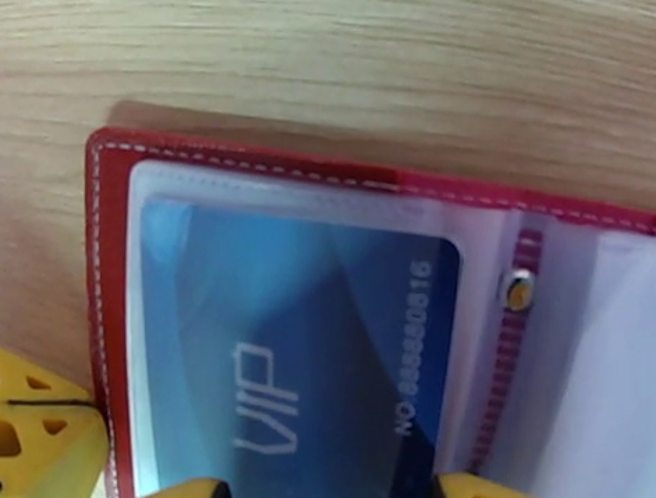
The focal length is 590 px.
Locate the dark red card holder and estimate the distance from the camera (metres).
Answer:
(109, 331), 0.109 metres

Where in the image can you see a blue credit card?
(302, 360)

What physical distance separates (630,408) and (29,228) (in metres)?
0.124

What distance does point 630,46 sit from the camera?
0.080 metres

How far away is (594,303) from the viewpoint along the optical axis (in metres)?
0.084

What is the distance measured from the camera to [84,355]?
12.1 cm

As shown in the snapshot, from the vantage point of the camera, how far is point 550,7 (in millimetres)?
82

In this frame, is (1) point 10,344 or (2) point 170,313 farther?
(1) point 10,344

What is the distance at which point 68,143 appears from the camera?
0.110 m

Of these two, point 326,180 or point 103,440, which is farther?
point 103,440

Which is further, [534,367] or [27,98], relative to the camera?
[27,98]

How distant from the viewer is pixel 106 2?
101 mm

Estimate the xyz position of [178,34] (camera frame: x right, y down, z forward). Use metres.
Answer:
(-0.027, -0.039, 0.099)

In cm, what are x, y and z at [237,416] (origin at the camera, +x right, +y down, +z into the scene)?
(-1.5, 2.8, 9.6)

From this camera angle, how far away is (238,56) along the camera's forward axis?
0.318 feet

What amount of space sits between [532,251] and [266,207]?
1.63 inches

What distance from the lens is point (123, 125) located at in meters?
0.106

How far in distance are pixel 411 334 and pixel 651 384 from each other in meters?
0.042
